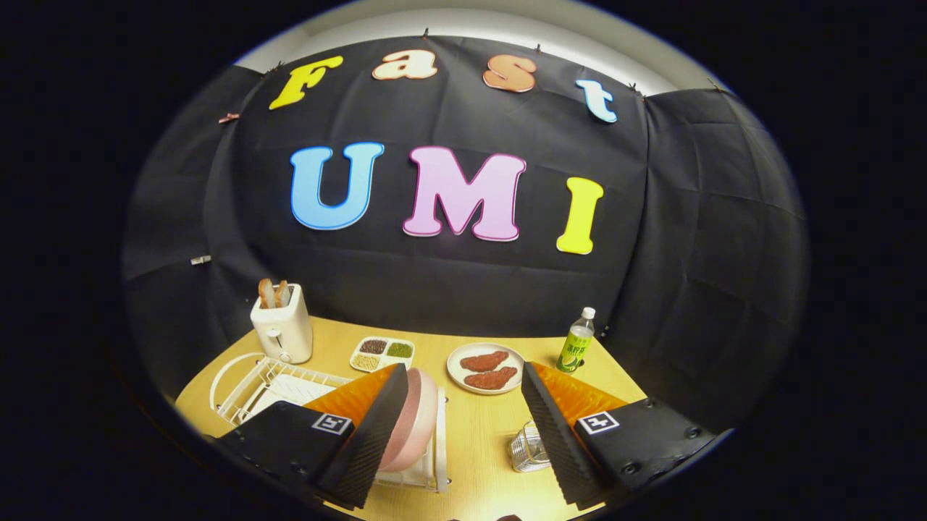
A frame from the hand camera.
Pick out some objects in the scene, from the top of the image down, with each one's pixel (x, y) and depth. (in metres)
purple letter M: [441, 178]; 0.596 m
blue letter U: [307, 208]; 0.561 m
yellow letter I: [575, 239]; 0.731 m
bread slice: [282, 294]; 0.443 m
green plastic bottle: [581, 333]; 0.475 m
white toaster: [284, 333]; 0.383 m
brown meat piece: [486, 362]; 0.532 m
white round plate: [457, 373]; 0.497 m
brown meat piece: [492, 380]; 0.473 m

